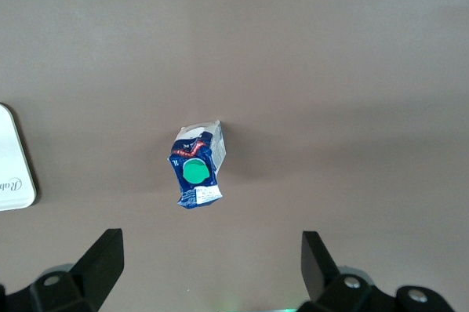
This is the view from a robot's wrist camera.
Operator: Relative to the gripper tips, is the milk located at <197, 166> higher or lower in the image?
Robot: Higher
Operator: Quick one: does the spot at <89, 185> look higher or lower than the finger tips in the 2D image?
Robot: Higher
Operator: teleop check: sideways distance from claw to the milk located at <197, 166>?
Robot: Left by 3.7 centimetres
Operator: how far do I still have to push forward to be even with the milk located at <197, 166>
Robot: Around 23.5 centimetres
